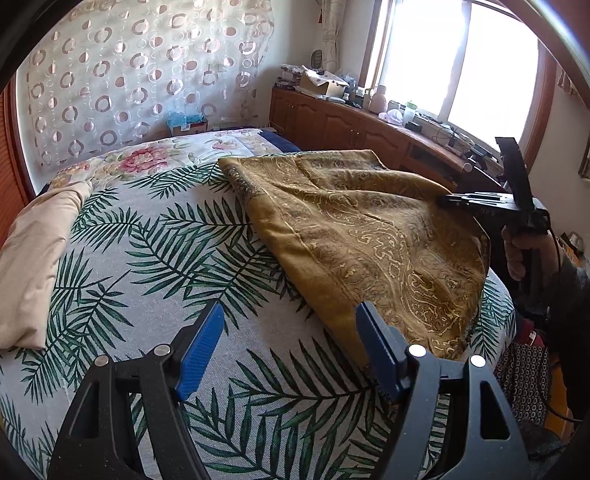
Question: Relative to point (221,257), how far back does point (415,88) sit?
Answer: 0.989m.

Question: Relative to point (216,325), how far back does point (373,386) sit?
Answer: 0.037m.

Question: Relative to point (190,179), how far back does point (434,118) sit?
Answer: 0.890m.

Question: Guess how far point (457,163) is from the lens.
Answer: 0.888m.

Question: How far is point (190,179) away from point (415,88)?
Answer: 1.790m.

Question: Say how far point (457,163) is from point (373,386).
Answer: 1.236m.

